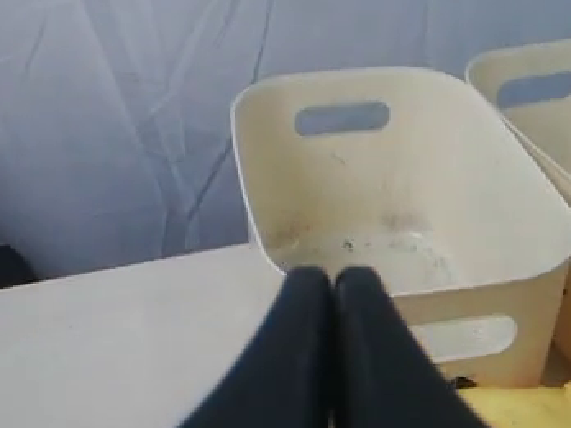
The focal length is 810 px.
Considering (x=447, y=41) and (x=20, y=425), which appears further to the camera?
(x=447, y=41)

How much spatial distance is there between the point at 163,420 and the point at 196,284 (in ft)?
0.416

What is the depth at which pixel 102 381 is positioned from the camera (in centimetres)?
55.6

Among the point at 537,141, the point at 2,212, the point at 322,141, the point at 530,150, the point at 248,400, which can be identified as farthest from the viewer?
the point at 2,212

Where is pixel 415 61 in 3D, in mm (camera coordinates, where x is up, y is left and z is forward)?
(149, -128, 777)

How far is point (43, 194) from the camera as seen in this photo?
79.8 centimetres

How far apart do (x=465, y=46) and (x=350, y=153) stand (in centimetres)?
22.5

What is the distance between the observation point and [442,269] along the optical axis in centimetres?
63.4

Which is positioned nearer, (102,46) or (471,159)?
(471,159)

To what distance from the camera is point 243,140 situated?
0.576 m

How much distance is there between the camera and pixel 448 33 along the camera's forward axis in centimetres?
76.8

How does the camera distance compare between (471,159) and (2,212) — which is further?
(2,212)

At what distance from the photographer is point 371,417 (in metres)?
0.080

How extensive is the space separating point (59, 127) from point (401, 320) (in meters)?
0.691

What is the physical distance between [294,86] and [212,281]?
162 mm

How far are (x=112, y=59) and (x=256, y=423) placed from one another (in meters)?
0.666

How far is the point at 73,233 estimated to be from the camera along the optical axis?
0.833 m

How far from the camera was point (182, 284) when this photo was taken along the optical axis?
632mm

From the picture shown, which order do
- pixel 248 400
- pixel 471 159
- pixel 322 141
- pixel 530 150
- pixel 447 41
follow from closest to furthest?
pixel 248 400
pixel 530 150
pixel 471 159
pixel 322 141
pixel 447 41

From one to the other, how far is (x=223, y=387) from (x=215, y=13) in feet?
2.109

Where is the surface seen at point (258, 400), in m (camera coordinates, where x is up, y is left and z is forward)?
(-0.018, 0.003, 0.083)

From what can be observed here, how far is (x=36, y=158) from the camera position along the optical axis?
0.769 metres

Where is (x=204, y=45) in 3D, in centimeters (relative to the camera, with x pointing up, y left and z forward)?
(15.0, 7.3, 71.4)
